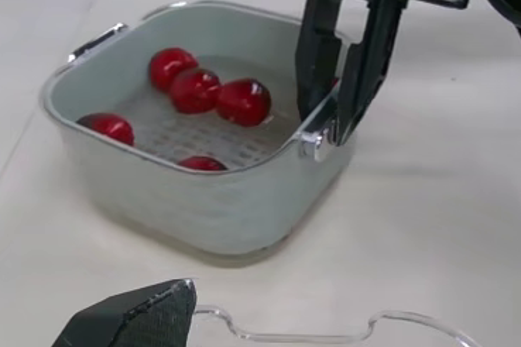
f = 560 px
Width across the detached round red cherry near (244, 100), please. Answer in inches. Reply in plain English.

The detached round red cherry near (244, 100) is roughly 1.2 inches across.

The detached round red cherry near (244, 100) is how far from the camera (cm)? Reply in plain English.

In this image, the depth of the detached round red cherry near (244, 100) is roughly 32.4 centimetres.

